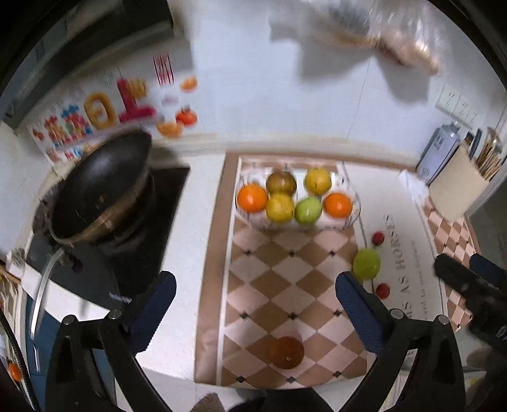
[request] If the gripper drifted off the round fruit at (252, 198) and ended up over the black cooktop at (106, 279), which way did it drift, right or left?
[reply] left
[request] In a mirrored, selfie-style preview of this shot, which way from the round fruit at (252, 198) is the black cooktop at (106, 279): left or right?
[reply] right
[request] Rejecting the object shown higher in the frame, which of the black cooktop at (106, 279) or the green fruit at (309, 209) would be chosen?
[reply] the black cooktop
